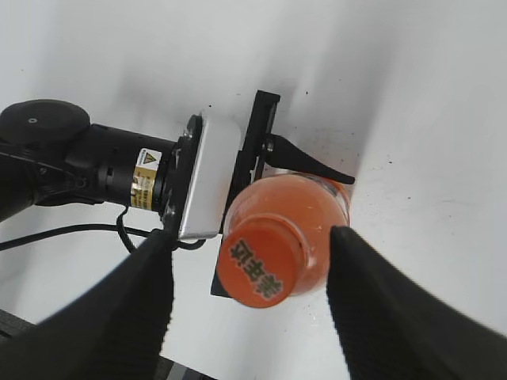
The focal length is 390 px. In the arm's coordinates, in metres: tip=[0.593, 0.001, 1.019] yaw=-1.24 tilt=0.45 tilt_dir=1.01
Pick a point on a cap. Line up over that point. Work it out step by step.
Cap: at (263, 268)
Going straight down, the gripper lands at: (259, 249)
Offset right in the picture ≈ 0.001 m
Offset up in the picture ≈ -0.007 m
Picture right, in the arm's axes = (cos(yaw), sin(yaw)) = (cos(-1.24), sin(-1.24)) = (0.325, -0.946)
Picture up, in the arm's axes = (-sin(yaw), cos(yaw)) = (0.946, 0.325)
Move = offset right × picture right + offset up × picture up = 0.001 × (0.325, -0.946) + (-0.007) × (0.946, 0.325) = (-0.006, -0.003) m
Goal = tip + move = (0.593, 0.001) + (-0.006, -0.003) = (0.587, -0.002) m
Length of the move = √((-0.006)² + (-0.003)²) = 0.007 m
Lined up before moving (within 0.02 m)? 0.007 < 0.02, so yes
